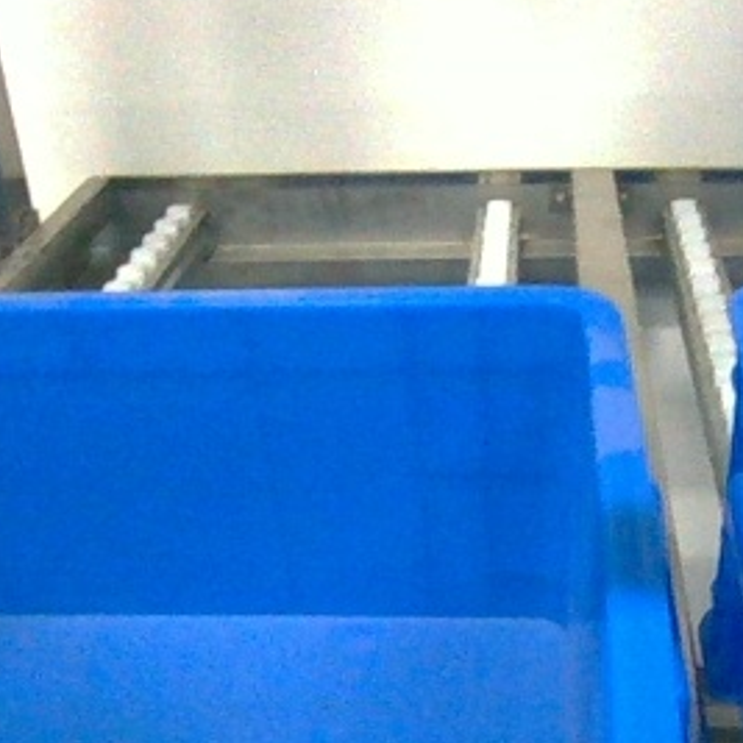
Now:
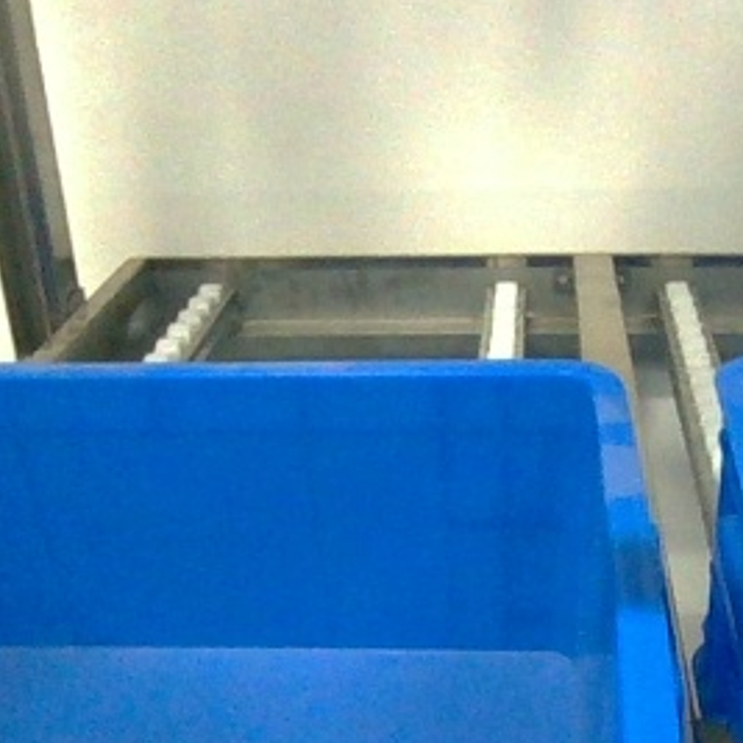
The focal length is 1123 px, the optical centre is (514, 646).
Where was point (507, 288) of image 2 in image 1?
[500, 206]
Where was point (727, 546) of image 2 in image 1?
[742, 509]
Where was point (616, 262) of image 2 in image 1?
[618, 178]
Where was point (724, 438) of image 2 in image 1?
[738, 375]
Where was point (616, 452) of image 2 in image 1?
[610, 396]
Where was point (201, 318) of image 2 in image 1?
[168, 243]
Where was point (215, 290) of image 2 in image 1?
[184, 212]
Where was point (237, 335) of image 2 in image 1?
[210, 261]
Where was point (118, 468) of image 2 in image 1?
[41, 415]
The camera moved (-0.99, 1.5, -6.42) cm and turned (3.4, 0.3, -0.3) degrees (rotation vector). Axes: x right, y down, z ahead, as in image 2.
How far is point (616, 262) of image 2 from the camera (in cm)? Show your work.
Match in image 1: (618, 178)
Lens distortion: small
With the camera's turn undone = (618, 178) rotated by (-3.4, -0.3, 0.3) degrees = (612, 255)
Parallax in y = 255 - 262 = -7 px, too small to triangulate
Depth: about 111.9 cm
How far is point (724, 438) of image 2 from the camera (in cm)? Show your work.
Match in image 1: (738, 375)
Lens distortion: small
With the camera's turn undone = (738, 375) rotated by (-3.4, -0.3, 0.3) degrees = (730, 446)
Parallax in y = 446 - 438 = 8 px, too small to triangulate
Depth: about 45.2 cm
